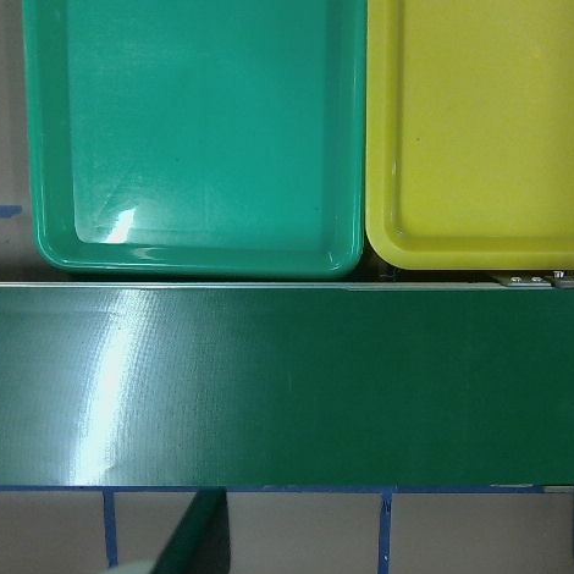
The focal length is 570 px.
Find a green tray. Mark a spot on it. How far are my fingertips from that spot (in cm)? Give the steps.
Where the fingertips would meet: pixel (397, 497), depth ~ 16.0 cm
Green tray: pixel (197, 127), depth ~ 44.3 cm
Forward = object depth - fingertip depth = 44.3 - 16.0 = 28.3 cm
Right of the fingertips ~ -13.5 cm
Down from the fingertips ~ -18.7 cm
Straight-line distance = sqrt(forward**2 + right**2 + down**2) = sqrt(28.3**2 + (-13.5)**2 + (-18.7)**2) = 36.5 cm
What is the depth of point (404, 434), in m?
0.42
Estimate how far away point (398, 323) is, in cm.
40.3
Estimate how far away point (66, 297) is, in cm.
39.6
